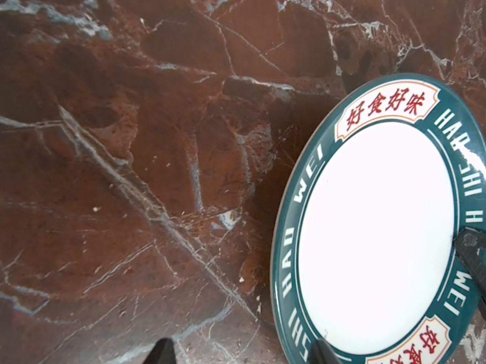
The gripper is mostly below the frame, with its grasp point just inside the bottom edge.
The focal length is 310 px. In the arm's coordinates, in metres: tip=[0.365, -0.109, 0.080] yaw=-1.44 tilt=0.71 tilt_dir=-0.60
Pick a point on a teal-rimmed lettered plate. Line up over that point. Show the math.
Teal-rimmed lettered plate: at (373, 287)
Where the gripper would land: (174, 296)
Error right in the picture ≈ 0.139 m
Error up in the picture ≈ -0.014 m, after correcting for the viewing angle (in raw pixels, the point is above the landing spot)
Picture right, in the arm's axes = (cos(yaw), sin(yaw)) = (cos(-1.44), sin(-1.44)) = (0.130, -0.991)
Picture up, in the arm's axes = (-sin(yaw), cos(yaw)) = (0.991, 0.130)
Move = error right × picture right + error up × picture up = 0.139 × (0.130, -0.991) + (-0.014) × (0.991, 0.130) = (0.004, -0.140) m
New position = tip + move = (0.365, -0.109) + (0.004, -0.140) = (0.369, -0.249) m
Length of the move = √(0.004² + (-0.140)²) = 0.140 m
Lined up before the move (within 0.02 m)? 0.140 ≥ 0.02, so no
